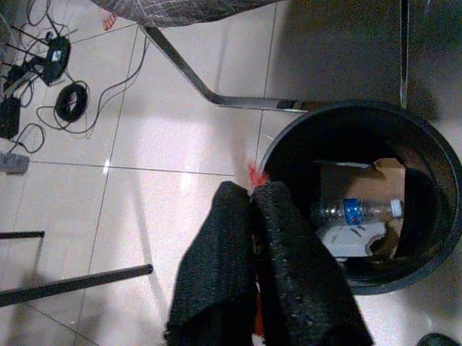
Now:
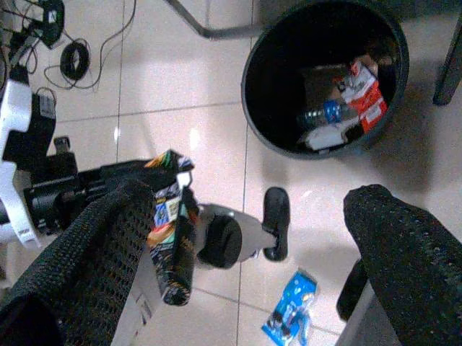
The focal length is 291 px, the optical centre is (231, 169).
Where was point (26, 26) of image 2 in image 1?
[27, 60]
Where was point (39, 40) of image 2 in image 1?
[38, 76]
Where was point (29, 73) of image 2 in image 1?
[22, 106]
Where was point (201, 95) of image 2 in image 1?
[198, 160]
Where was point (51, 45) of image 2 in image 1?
[50, 83]
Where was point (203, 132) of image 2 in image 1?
[199, 203]
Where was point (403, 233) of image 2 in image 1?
on the gripper
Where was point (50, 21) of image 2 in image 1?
[54, 59]
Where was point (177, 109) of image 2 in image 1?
[173, 173]
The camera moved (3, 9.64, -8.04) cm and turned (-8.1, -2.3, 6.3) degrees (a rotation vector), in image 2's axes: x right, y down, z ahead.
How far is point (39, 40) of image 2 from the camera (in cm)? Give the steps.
Same point in image 1: (38, 76)
Lens distortion: small
Without the rotation = (38, 76) rotated by (8.1, 2.3, -6.3) degrees = (34, 54)
Parallax in y = 54 - 40 = 14 px
Pixels from centre = 54 - 169 = -115 px
Depth = (focal length · move down - pixels from centre · move ahead) / parallax = (291 · 9.64 - (-115) · (-8.04)) / 14 = (2805.24 - 924.6) / 14 = 1880.64 / 14 = 134.3 cm
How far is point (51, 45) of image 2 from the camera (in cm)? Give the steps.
Same point in image 1: (50, 83)
Lens distortion: small
Without the rotation = (50, 83) rotated by (8.1, 2.3, -6.3) degrees = (47, 60)
Parallax in y = 60 - 45 = 15 px
Pixels from centre = 60 - 169 = -109 px
Depth = (focal length · move down - pixels from centre · move ahead) / parallax = (291 · 9.64 - (-109) · (-8.04)) / 15 = (2805.24 - 876.36) / 15 = 1928.88 / 15 = 128.6 cm
